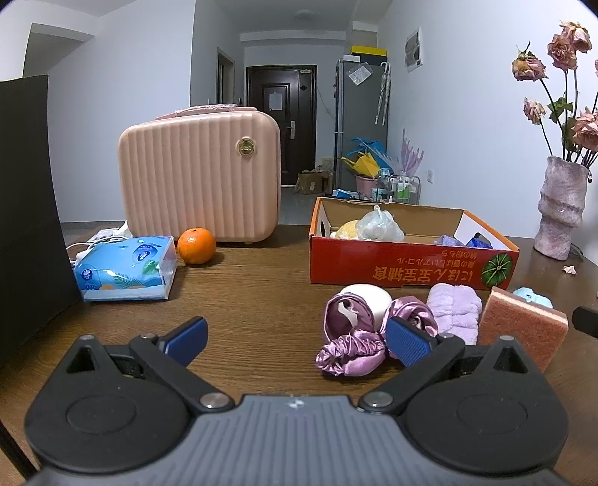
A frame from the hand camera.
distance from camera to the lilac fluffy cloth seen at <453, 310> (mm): 248
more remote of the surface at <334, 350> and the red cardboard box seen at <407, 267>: red cardboard box seen at <407, 267>
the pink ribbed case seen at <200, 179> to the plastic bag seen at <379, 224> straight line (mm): 305
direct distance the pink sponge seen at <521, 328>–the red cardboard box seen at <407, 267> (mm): 184
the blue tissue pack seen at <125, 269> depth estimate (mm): 316
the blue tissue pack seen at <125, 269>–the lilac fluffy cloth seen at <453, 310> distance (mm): 392
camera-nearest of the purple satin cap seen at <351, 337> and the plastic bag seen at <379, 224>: purple satin cap
